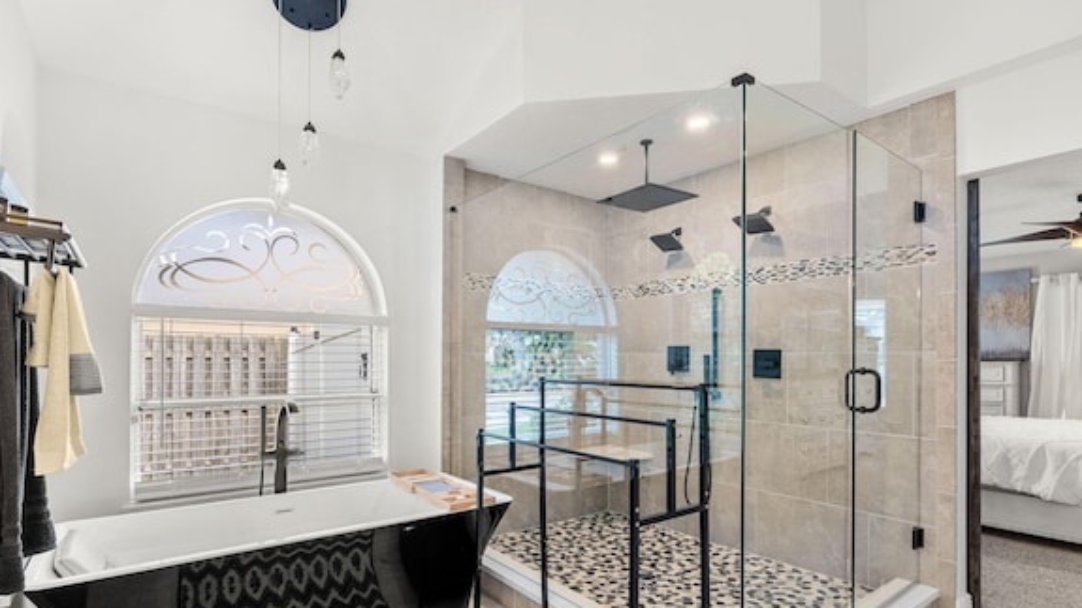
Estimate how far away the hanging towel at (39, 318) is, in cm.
159.7
